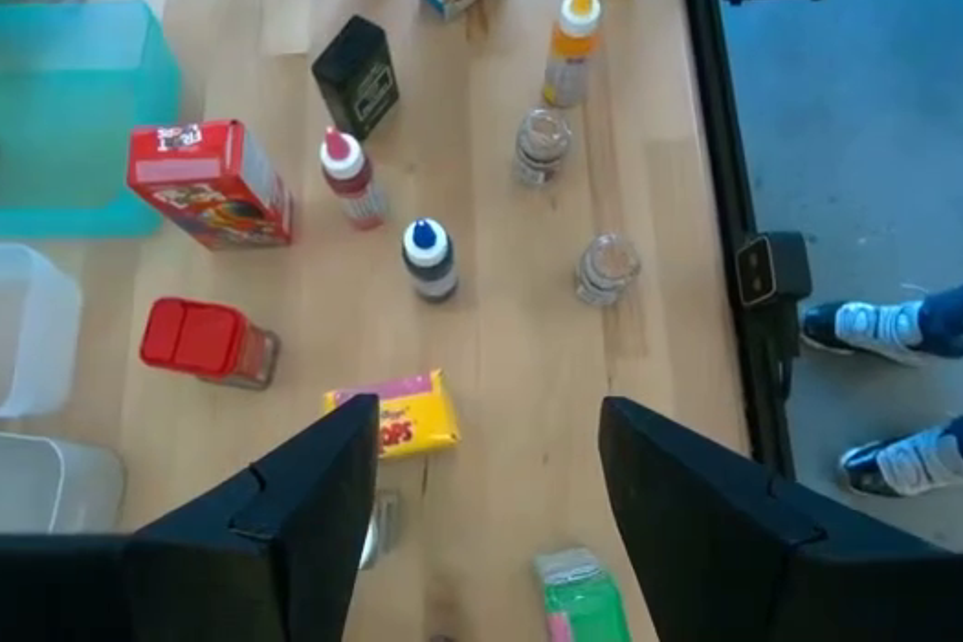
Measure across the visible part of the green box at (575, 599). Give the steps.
True size ≈ 3.8 cm
Edges: (545, 606), (618, 590)
Size in pixels = √((618 - 545)² + (606 - 590)²) = 75 px
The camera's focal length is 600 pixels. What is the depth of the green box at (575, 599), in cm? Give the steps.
Distance = focal length · true size / size in pixels = 600 · 3.8 / 75 = 30.4 cm
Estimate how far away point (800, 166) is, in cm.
132.9
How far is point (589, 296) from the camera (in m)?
0.438
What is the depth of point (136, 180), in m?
0.374
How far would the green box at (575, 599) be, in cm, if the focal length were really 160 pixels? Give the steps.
Distance = focal length · true size / size in pixels = 160 · 3.8 / 75 = 8.1 cm
